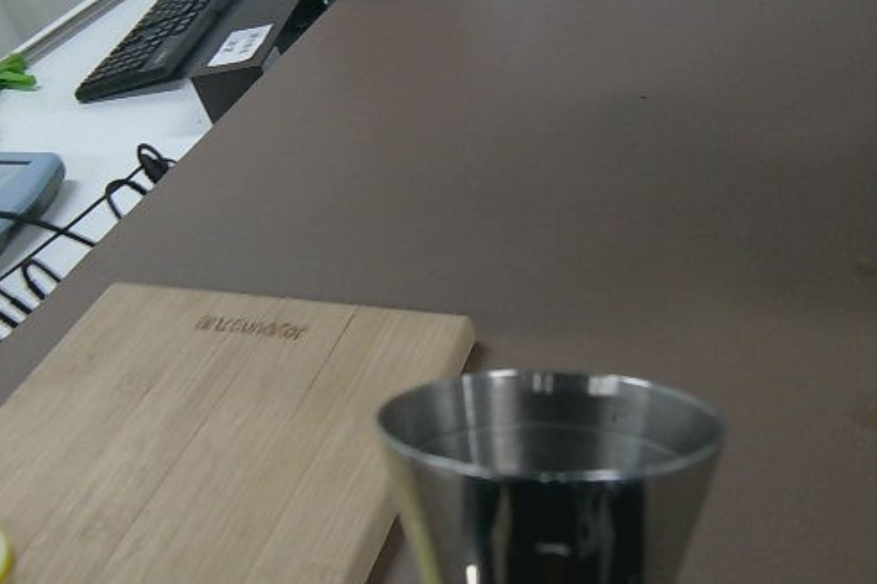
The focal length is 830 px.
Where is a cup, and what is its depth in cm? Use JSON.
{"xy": [548, 489], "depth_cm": 10.0}
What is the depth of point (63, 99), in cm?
106.4
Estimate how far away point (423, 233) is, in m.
0.50
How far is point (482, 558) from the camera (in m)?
0.11
